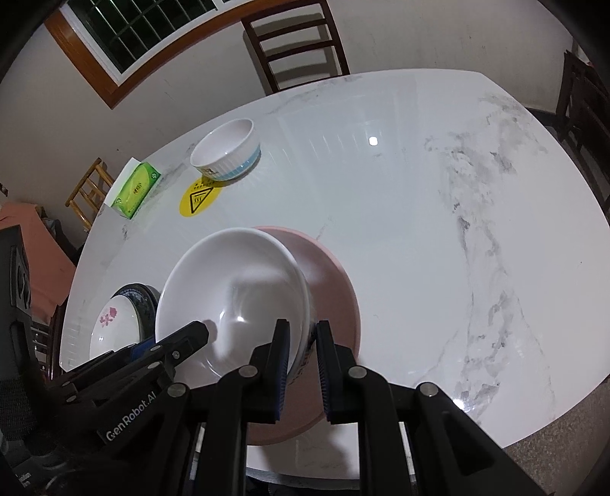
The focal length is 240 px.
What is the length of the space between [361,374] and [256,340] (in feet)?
0.37

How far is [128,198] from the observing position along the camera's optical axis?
1.351 feet

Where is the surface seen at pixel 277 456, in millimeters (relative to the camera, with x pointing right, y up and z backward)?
(-22, -179, -162)

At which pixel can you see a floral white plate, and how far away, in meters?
[114,324], 0.279 meters

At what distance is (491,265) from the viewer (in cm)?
17.3

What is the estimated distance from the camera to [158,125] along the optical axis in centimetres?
94.4

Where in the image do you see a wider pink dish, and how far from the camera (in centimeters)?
(331, 289), 13.2 centimeters

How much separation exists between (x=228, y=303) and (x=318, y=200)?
161 millimetres

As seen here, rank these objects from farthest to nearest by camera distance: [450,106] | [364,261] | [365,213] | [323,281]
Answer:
[450,106] → [365,213] → [364,261] → [323,281]

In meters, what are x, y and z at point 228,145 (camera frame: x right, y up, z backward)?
(-0.126, 0.205, -0.355)

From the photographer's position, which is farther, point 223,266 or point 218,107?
point 218,107

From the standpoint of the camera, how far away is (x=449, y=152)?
243 millimetres

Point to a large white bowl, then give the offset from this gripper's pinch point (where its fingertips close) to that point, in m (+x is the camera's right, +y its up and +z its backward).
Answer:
(236, 289), offset (-0.052, 0.016, -0.051)

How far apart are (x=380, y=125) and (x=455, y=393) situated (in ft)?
1.18

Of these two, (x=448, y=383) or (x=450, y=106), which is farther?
(x=450, y=106)

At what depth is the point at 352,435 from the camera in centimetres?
15.5

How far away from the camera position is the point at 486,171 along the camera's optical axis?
214 mm

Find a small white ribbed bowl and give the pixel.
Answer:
[226, 151]

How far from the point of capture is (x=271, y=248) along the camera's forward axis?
14.5cm

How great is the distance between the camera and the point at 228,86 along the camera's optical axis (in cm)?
84.7

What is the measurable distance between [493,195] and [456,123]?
15.8 cm
